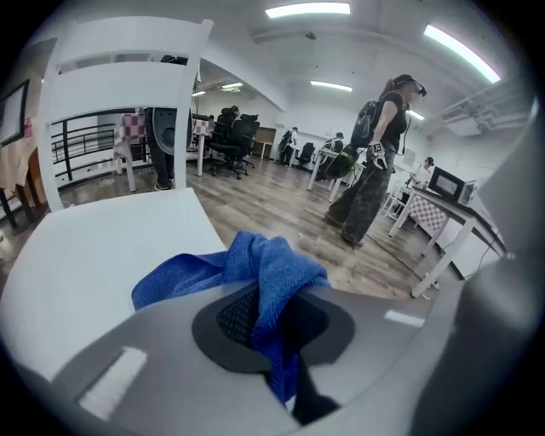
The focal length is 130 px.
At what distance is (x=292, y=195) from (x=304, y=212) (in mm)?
502

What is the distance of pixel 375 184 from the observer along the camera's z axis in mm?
872

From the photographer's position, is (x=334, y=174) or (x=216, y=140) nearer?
(x=334, y=174)

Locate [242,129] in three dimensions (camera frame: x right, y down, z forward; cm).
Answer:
(-47.4, -151.3, 197.9)

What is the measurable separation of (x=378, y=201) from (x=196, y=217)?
1.27 meters

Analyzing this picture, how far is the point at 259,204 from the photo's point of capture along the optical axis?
1318 millimetres

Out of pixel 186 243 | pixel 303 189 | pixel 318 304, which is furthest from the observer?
pixel 303 189

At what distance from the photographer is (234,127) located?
203.5cm

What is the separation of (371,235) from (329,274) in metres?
1.12

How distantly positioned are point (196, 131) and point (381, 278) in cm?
239.2

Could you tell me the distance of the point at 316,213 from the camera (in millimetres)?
1487

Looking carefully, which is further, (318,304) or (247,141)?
(247,141)

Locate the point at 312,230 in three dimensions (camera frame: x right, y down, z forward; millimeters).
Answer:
(387, 136, 1129)

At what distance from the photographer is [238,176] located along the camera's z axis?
6.204 feet

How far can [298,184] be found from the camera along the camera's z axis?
2.57 metres

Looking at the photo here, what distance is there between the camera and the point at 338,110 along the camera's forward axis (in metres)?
3.44

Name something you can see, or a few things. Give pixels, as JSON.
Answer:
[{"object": "cloth", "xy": [264, 273]}]

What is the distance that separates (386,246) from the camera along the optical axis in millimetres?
1210
